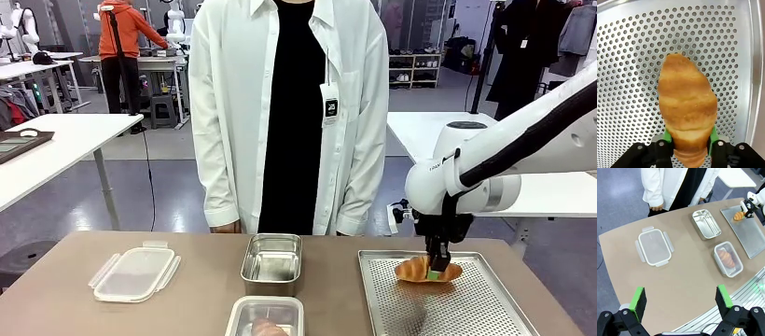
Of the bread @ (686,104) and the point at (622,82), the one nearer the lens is the bread @ (686,104).
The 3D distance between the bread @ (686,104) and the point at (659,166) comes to 5.1 cm.
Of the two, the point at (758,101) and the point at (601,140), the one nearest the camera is the point at (758,101).
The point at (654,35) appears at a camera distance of 13.8 cm.
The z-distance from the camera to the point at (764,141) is 19.8 cm.
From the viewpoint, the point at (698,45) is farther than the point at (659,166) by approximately 6.8 cm.
